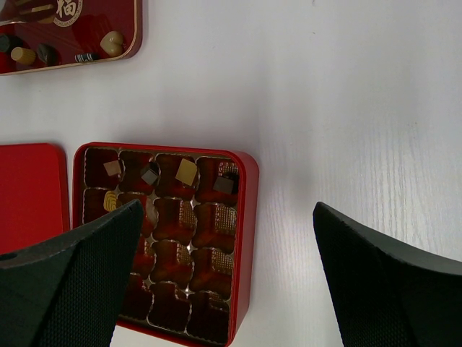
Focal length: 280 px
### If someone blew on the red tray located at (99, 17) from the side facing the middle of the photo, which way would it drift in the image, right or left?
left

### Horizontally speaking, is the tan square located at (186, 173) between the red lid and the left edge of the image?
no

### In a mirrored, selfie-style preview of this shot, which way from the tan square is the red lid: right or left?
right

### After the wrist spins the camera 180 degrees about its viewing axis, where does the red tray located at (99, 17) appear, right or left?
right

